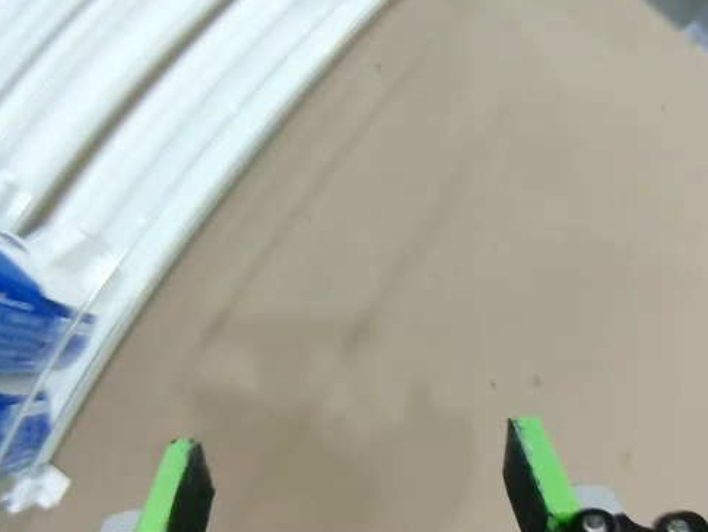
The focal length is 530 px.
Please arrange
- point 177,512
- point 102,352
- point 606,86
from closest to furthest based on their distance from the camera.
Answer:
point 177,512, point 102,352, point 606,86

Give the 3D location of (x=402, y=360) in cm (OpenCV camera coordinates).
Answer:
(2.4, 4.6, 26.0)

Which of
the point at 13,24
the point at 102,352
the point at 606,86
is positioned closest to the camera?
the point at 102,352

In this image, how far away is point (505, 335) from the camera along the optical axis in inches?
10.60

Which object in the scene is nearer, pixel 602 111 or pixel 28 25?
pixel 28 25

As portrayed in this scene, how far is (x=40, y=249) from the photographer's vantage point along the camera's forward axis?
0.188 metres

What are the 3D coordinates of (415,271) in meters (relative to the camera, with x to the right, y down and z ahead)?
(0.031, 0.002, 0.269)

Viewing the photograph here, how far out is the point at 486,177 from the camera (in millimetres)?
284

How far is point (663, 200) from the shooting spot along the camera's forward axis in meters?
0.300

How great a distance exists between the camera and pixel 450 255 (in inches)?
10.75

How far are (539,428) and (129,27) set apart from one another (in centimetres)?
28.6

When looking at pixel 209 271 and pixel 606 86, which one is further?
pixel 606 86

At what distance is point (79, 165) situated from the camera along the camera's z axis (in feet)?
0.816

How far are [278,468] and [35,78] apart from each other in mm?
251

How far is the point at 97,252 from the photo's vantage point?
0.225m

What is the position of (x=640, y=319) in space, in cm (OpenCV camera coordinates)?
(16.9, 3.0, 28.3)

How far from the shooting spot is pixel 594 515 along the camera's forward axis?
92mm

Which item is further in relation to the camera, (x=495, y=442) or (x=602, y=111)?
(x=602, y=111)

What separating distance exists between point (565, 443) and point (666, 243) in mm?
142

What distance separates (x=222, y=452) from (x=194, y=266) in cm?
9.1

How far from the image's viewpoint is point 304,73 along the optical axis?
0.272m

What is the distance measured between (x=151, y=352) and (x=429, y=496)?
15.6cm

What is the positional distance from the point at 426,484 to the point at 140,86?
0.255 m
